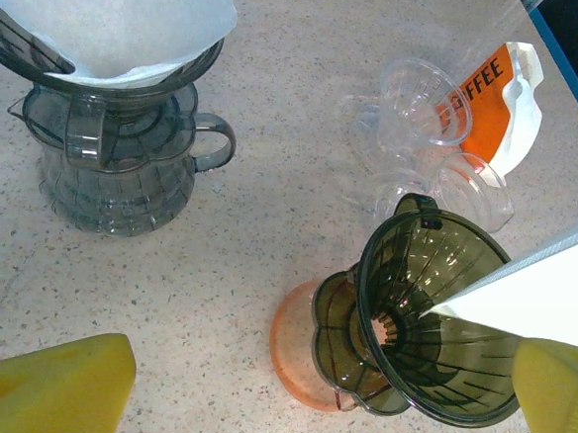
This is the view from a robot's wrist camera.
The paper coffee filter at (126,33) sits 0.212 m from the camera.
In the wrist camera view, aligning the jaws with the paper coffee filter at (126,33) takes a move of 0.111 m to the left and 0.067 m up.
